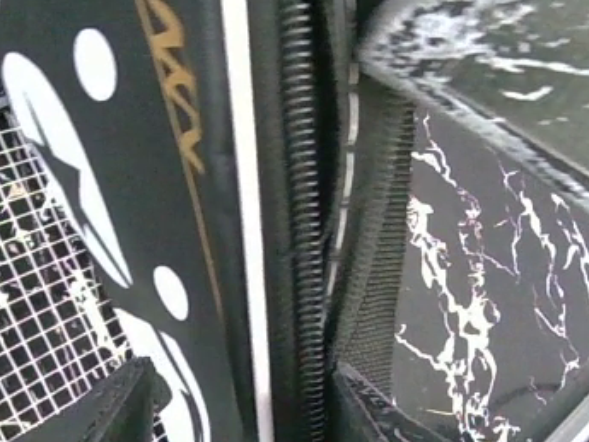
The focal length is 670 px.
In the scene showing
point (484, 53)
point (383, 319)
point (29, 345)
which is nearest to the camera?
point (484, 53)

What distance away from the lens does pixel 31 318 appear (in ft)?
0.95

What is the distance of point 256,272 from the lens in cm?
11.4

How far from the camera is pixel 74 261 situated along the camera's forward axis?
1.004 feet

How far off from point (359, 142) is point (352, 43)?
0.64 inches

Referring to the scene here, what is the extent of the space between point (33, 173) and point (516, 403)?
0.36 metres

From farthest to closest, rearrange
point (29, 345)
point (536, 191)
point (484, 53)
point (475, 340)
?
point (536, 191) → point (475, 340) → point (29, 345) → point (484, 53)

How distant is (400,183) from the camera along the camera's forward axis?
12.8 cm

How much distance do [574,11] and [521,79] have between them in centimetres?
1.1

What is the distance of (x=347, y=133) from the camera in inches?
4.52

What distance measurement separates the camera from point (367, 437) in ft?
0.34

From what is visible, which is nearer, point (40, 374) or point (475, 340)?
point (40, 374)

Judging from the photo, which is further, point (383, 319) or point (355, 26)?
point (383, 319)

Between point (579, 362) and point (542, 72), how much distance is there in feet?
1.55

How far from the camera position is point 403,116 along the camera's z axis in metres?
0.12

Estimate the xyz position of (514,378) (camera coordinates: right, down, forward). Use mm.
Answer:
(156, 112, 476)

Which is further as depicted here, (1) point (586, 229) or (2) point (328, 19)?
(1) point (586, 229)

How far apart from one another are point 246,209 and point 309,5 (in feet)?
0.11

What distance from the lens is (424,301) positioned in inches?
17.02

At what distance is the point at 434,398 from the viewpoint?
1.411ft

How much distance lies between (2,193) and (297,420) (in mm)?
215

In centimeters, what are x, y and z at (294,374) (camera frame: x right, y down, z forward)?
(0.0, 2.8, 12.1)

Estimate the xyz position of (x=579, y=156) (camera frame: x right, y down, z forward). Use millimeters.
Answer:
(45, -10, 110)
